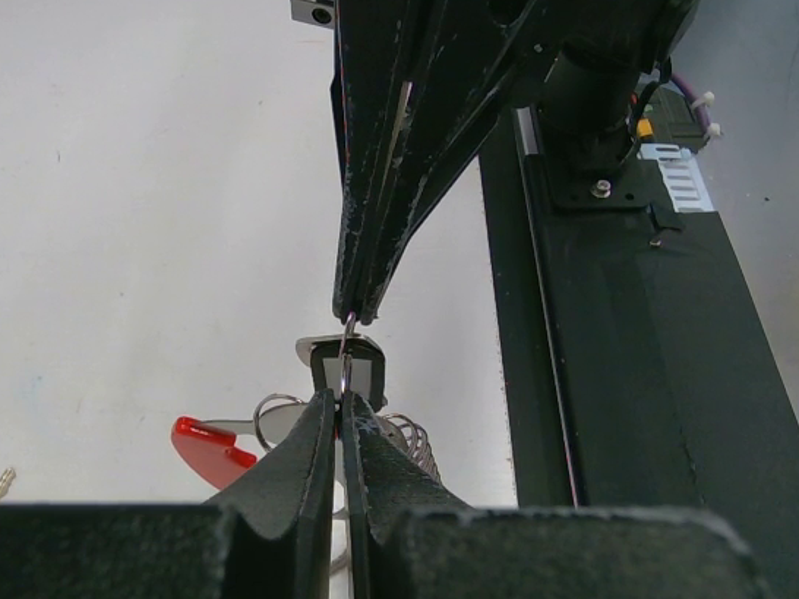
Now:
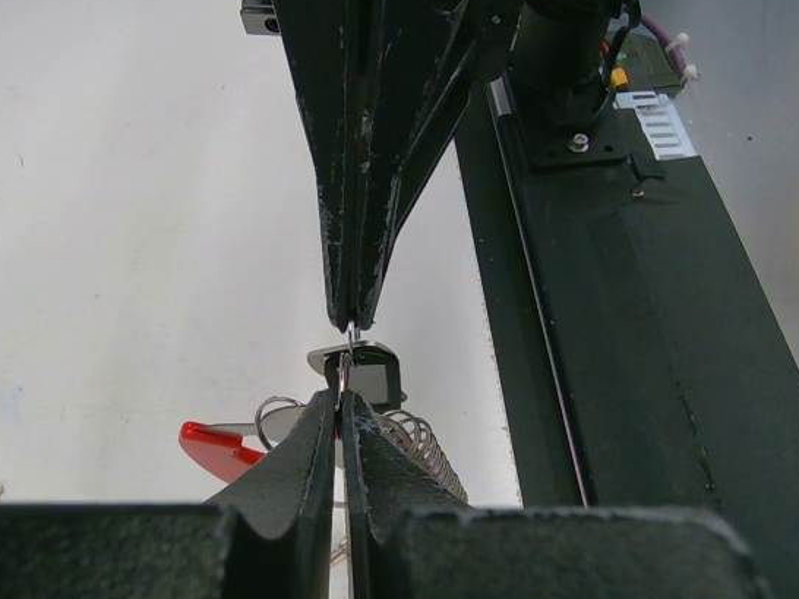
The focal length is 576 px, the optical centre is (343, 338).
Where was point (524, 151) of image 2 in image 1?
[548, 192]
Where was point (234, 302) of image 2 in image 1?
[255, 312]
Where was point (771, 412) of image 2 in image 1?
[770, 467]
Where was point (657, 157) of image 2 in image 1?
[676, 209]
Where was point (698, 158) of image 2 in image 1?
[716, 214]
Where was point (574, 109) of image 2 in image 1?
[599, 155]
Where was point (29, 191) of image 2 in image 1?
[64, 186]
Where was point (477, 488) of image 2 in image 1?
hidden
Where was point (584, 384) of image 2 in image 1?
[589, 423]
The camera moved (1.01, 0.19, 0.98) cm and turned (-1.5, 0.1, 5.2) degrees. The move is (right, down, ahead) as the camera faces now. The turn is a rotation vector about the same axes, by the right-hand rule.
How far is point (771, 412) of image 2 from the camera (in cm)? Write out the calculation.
In image 1: (770, 467)
Lens distortion: small
Corrected for the turn = (770, 467) rotated by (1.5, -0.1, -5.2) degrees = (776, 412)
Shift in x = 776 − 771 = 5 px, too small to triangulate
Estimated depth ≈ 31.1 cm
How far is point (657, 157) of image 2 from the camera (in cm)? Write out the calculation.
In image 1: (676, 209)
Lens distortion: small
Corrected for the turn = (676, 209) rotated by (1.5, -0.1, -5.2) degrees = (663, 163)
Shift in x = 663 − 657 = 6 px, too small to triangulate
Estimated depth ≈ 40.4 cm
